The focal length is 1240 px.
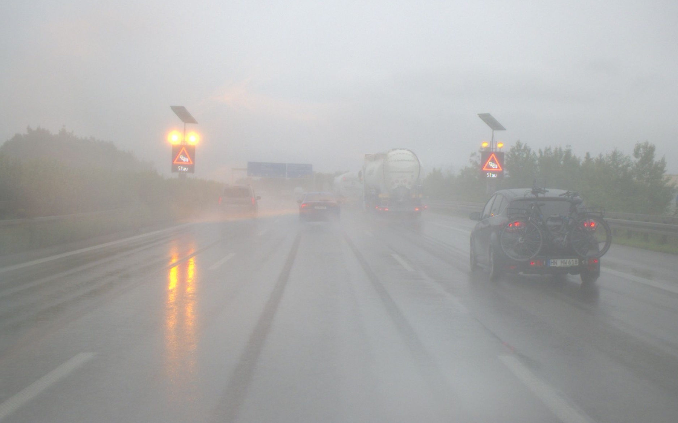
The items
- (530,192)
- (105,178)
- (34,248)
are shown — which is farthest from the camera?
(105,178)

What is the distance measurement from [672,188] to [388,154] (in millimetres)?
34113

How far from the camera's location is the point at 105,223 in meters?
36.3

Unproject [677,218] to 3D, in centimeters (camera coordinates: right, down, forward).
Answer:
(836, 17, 3062)

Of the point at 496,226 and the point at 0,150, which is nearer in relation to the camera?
the point at 496,226

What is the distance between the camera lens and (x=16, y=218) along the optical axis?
1106 inches

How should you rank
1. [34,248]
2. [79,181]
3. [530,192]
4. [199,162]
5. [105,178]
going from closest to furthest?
[530,192], [34,248], [79,181], [105,178], [199,162]

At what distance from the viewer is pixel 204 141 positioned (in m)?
76.9

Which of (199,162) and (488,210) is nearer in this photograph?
(488,210)

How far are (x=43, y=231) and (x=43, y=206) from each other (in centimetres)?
62

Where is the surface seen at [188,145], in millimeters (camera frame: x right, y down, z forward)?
(-9288, -4074, 76669)

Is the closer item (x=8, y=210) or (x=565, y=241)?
(x=565, y=241)

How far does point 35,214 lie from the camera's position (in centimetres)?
2921

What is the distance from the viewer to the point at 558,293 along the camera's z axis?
739 inches

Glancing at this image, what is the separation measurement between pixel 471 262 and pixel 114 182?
22.4 m

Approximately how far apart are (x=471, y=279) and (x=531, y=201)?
1.50 m

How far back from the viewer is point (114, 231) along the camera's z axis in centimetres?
3783

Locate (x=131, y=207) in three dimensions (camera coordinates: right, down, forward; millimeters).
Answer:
(-7301, -131, 43604)

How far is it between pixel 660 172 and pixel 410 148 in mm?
34222

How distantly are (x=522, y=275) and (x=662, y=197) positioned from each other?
12858mm

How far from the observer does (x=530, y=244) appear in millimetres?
18827

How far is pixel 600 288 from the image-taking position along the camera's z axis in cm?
1874

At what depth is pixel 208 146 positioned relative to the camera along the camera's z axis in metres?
76.8
